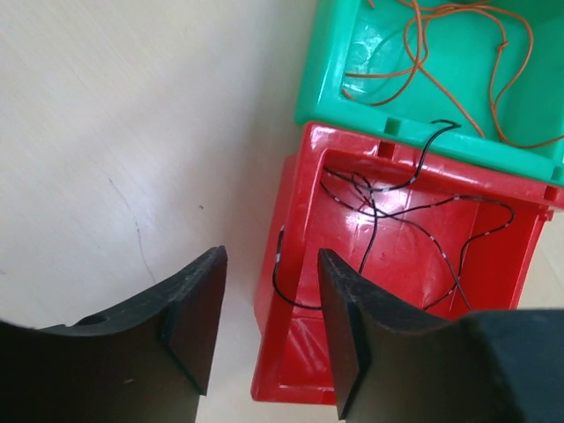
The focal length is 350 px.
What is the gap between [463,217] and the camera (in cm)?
24.1

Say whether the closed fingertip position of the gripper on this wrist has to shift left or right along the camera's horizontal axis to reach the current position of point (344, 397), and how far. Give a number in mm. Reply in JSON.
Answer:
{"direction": "right", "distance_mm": 21}

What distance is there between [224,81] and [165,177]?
6.5 centimetres

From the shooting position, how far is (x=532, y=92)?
0.730ft

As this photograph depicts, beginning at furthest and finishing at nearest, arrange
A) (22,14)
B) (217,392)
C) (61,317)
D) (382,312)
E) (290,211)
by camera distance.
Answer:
(217,392) → (61,317) → (22,14) → (290,211) → (382,312)

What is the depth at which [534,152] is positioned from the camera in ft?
0.705

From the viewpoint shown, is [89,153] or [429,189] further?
[429,189]

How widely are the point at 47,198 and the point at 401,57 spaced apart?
0.735 ft

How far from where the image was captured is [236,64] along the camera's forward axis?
19.7cm

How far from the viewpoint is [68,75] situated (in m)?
0.181

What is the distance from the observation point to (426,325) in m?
0.066

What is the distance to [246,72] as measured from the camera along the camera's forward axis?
0.653 ft

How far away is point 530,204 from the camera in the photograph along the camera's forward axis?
0.596 ft

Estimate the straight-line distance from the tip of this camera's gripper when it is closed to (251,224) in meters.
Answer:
0.066

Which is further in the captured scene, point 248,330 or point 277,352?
point 248,330

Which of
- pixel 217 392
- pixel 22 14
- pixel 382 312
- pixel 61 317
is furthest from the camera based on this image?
pixel 217 392

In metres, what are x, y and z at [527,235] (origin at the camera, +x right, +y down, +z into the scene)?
(0.146, 0.012, 0.205)

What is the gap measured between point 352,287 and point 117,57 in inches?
6.91

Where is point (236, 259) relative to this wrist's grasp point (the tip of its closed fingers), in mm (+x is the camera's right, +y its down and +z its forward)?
(-24, 11, 65)

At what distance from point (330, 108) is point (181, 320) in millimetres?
101

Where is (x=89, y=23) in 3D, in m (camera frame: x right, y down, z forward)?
(-0.103, -0.101, 0.179)

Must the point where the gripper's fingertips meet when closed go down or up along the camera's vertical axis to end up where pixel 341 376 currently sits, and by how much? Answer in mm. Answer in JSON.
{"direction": "down", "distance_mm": 28}

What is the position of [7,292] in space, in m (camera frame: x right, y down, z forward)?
(-0.154, 0.042, 0.190)

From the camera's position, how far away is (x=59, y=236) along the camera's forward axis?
19.1cm

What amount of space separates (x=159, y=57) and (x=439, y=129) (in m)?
0.150

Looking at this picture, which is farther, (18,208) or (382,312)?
(18,208)

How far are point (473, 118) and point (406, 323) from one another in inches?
8.43
